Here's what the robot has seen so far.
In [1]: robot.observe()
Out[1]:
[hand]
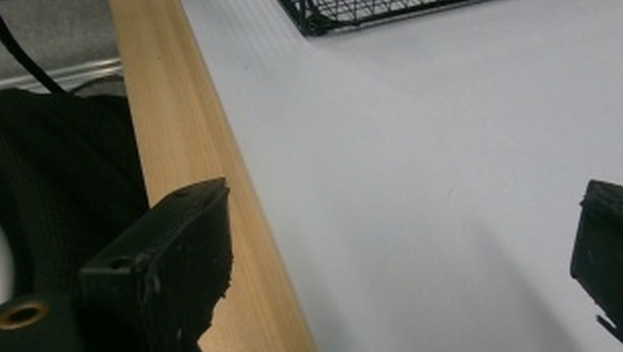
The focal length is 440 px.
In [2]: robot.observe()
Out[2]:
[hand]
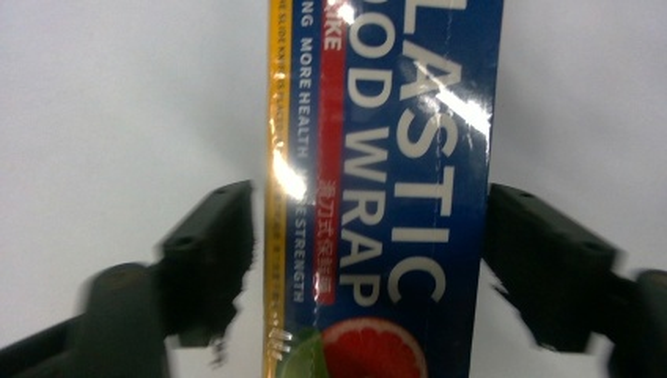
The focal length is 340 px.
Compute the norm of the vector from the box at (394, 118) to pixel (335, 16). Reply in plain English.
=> About 2.6 centimetres, straight-line.
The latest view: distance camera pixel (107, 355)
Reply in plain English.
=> 4.7 centimetres or so.
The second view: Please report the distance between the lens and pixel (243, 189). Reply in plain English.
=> Close to 9.0 centimetres.
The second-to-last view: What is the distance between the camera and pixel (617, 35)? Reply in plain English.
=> Looks like 28.9 centimetres.
